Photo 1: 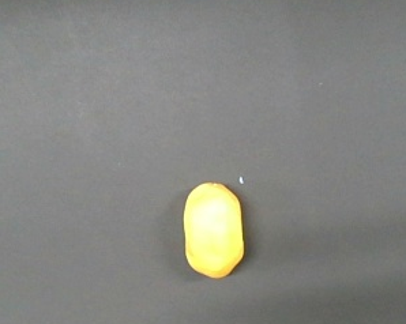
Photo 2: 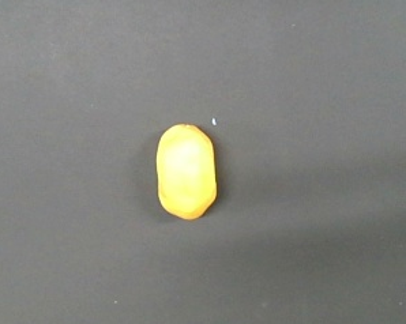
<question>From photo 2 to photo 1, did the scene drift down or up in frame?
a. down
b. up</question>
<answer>a</answer>
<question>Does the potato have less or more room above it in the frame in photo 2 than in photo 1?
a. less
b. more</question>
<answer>a</answer>
